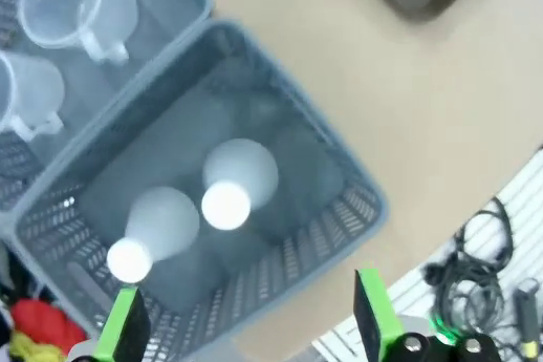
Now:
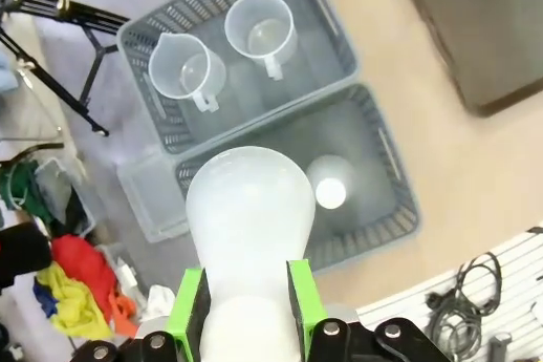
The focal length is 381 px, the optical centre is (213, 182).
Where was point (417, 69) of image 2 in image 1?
out of view
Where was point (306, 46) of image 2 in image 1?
[150, 4]
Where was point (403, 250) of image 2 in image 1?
[372, 235]
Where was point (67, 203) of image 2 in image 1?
[9, 266]
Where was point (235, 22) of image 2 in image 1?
[33, 8]
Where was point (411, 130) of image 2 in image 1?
[333, 69]
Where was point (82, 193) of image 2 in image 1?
[21, 252]
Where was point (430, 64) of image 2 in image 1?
out of view
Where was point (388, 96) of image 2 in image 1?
[285, 32]
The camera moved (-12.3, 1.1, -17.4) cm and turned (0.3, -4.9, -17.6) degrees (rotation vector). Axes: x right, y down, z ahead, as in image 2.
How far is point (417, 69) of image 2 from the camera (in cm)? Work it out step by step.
Match in image 1: out of view, so can't triangulate
Depth ≈ 54.3 cm
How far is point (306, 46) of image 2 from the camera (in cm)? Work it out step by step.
Match in image 1: (150, 4)
Lens distortion: too large to triangulate
Depth ≈ 58.6 cm
